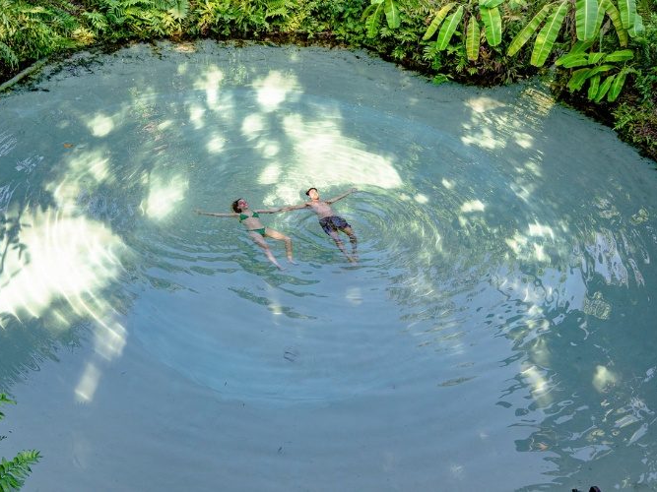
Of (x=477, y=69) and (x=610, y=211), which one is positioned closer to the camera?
(x=610, y=211)

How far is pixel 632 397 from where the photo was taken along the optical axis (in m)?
6.00

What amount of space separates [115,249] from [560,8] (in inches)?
282

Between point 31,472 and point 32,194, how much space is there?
12.5 feet

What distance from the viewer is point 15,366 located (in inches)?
222

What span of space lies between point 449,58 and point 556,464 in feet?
24.0

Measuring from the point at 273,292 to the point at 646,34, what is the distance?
7.19 metres

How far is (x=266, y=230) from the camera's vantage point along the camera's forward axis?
7.16m

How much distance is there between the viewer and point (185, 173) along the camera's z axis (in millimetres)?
8049

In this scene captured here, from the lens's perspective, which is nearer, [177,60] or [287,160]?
[287,160]

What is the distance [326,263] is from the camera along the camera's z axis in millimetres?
6936

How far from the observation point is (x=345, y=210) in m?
7.68

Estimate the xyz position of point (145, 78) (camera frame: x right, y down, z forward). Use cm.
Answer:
(-300, -275, 1008)

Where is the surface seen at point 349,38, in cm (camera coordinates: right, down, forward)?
(37, -376, 1142)

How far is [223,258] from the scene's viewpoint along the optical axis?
22.6ft

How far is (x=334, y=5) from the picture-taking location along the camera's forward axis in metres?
11.4

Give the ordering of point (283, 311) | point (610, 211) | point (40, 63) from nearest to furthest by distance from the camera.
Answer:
point (283, 311) → point (610, 211) → point (40, 63)

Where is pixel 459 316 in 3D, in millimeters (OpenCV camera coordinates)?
(1342, 725, 6554)

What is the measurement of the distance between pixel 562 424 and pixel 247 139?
5.44 metres

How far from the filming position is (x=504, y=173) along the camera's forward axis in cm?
862

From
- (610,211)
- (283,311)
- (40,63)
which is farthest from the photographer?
(40,63)

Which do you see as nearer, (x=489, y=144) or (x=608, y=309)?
(x=608, y=309)

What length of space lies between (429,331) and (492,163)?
11.0 ft
